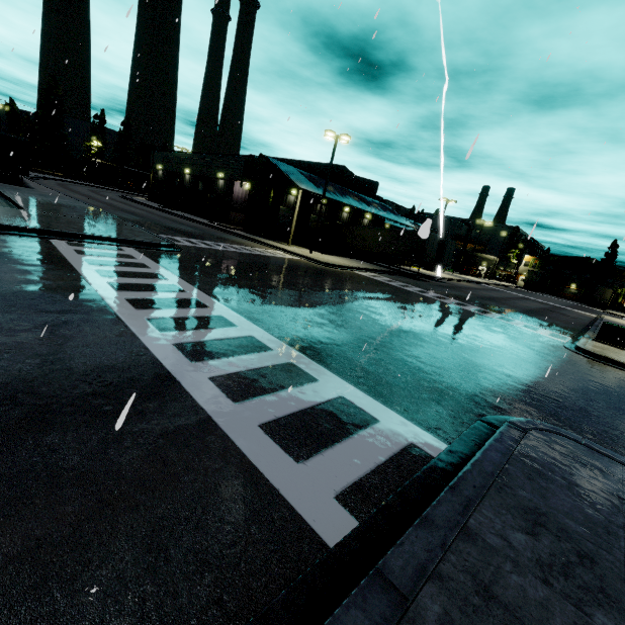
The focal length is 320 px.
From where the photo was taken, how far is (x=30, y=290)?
7.10 m

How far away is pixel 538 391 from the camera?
8434mm

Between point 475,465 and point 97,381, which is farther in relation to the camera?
point 97,381

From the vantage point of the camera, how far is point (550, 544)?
3.25m

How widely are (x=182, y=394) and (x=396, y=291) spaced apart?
688 inches

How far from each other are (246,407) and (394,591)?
9.64 ft

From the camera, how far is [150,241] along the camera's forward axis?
15.3 meters

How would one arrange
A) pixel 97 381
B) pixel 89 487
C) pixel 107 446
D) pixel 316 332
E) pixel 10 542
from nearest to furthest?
1. pixel 10 542
2. pixel 89 487
3. pixel 107 446
4. pixel 97 381
5. pixel 316 332

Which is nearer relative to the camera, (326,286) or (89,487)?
(89,487)

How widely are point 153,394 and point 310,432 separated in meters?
2.29

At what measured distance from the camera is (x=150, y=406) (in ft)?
14.1

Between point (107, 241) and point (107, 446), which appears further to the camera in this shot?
point (107, 241)

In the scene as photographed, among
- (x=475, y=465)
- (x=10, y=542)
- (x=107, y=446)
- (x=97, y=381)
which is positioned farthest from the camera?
(x=97, y=381)

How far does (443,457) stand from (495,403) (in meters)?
3.28

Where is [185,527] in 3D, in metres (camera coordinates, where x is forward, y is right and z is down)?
(2.83, -1.12, 1.90)

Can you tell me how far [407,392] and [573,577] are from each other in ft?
12.2

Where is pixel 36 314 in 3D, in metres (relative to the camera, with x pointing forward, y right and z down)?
(6.10, -5.19, 0.03)

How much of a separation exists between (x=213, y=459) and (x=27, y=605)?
175cm

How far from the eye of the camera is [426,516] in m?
3.20

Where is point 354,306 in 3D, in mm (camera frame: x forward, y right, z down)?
(13207, 1715, -221)

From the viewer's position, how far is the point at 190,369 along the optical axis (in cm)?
545

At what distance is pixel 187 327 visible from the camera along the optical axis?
7.17 metres

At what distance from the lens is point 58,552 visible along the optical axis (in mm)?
2422
